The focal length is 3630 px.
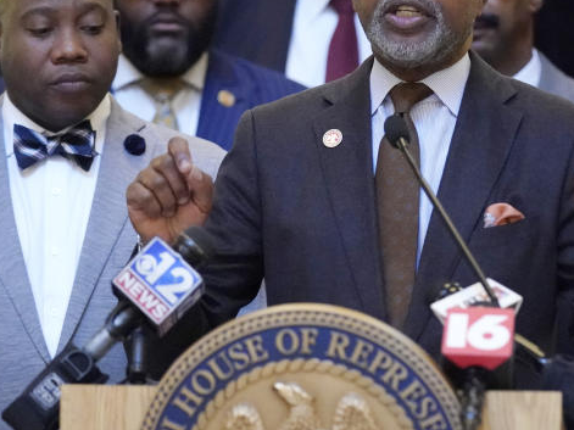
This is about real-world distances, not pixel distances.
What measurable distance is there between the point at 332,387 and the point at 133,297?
0.47 meters

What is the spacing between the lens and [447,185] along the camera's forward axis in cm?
689

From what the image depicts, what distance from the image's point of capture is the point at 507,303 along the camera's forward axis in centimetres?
582

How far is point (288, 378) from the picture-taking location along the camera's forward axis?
5.65m

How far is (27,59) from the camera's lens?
27.8 ft

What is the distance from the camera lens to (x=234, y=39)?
12001 millimetres

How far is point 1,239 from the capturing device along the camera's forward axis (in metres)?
8.13

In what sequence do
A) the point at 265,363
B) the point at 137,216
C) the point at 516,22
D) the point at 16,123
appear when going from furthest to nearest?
the point at 516,22 → the point at 16,123 → the point at 137,216 → the point at 265,363

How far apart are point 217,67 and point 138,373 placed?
4.95 metres

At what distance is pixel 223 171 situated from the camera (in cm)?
729

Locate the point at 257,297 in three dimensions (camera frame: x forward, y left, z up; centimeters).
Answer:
(837, 7, -19)

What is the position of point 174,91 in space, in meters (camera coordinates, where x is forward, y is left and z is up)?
(11.10, 0.34, 0.38)

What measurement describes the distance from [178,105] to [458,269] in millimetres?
4391

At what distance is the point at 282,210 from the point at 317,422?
1.44m

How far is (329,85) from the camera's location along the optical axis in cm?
737

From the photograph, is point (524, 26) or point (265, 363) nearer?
point (265, 363)

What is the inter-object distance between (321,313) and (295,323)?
44 millimetres

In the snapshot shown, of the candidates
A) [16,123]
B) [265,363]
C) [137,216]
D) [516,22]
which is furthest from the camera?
[516,22]

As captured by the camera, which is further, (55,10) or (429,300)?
(55,10)

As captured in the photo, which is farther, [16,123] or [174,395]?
[16,123]

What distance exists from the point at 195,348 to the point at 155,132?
3.03m

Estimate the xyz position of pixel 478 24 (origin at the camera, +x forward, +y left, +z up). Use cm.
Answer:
(1121, -59, 59)

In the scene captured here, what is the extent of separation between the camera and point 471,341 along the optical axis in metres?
5.55
